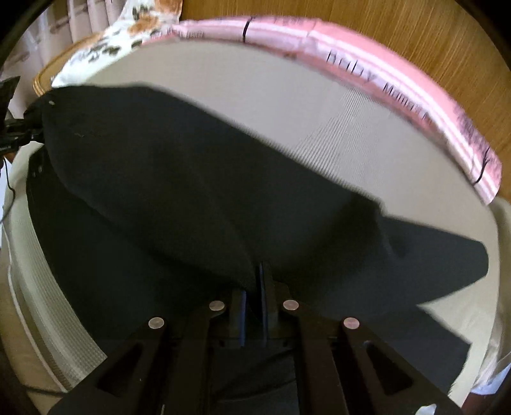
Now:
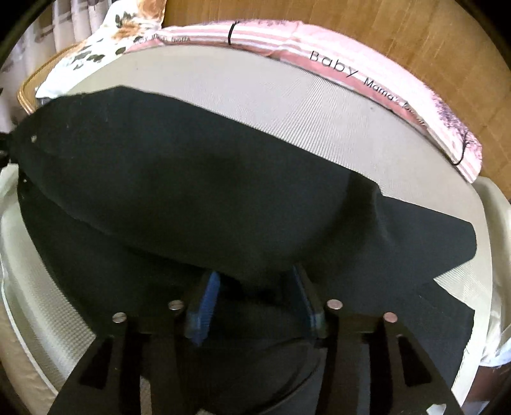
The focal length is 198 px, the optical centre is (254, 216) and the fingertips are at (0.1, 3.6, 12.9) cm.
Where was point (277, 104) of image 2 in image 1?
[285, 110]
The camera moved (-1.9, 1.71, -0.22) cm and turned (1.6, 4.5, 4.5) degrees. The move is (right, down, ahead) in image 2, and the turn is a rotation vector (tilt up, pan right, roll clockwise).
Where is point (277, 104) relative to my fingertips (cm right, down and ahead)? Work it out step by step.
In image 1: (285, 110)
Lens distortion: noticeable, but triangulation still works here
With the camera's turn undone = (285, 110) rotated by (-1.6, -4.5, -4.5) degrees = (261, 116)
Shift in x = 261 - 277 = -16 px
Pixels from centre = 261 - 254 = 7 px
Depth = (focal length * move right - pixels from centre * move ahead) / shift = (198 * (-1.9) - 7 * (-0.22)) / (-16) = (-376.2 - (-1.54)) / (-16) = -374.66 / (-16) = 23.4 cm
Right of the camera ~ 3.1 cm
Down from the camera ~ -15.0 cm
Offset = (right, down, depth) - fingertips = (3.1, -15.0, 23.4) - (0.1, 3.6, 12.9) = (3.0, -18.6, 10.5) cm
Between the fingers? no
